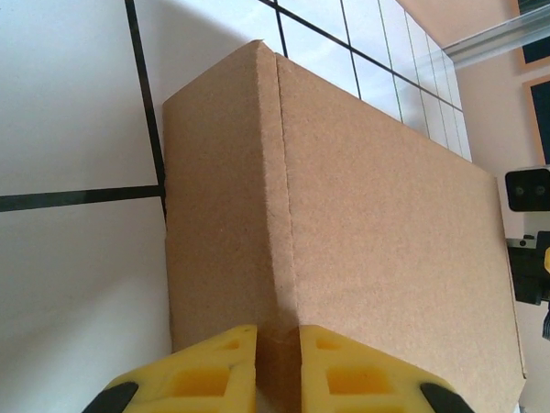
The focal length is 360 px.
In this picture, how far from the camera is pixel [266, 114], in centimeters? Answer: 9.9
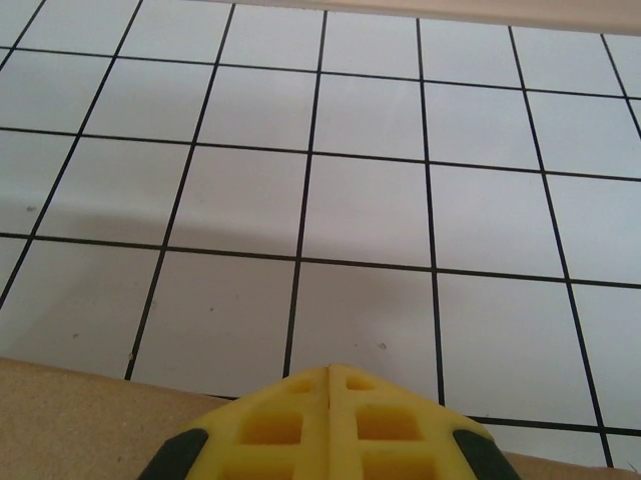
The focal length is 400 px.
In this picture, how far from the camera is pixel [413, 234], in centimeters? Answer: 30.3
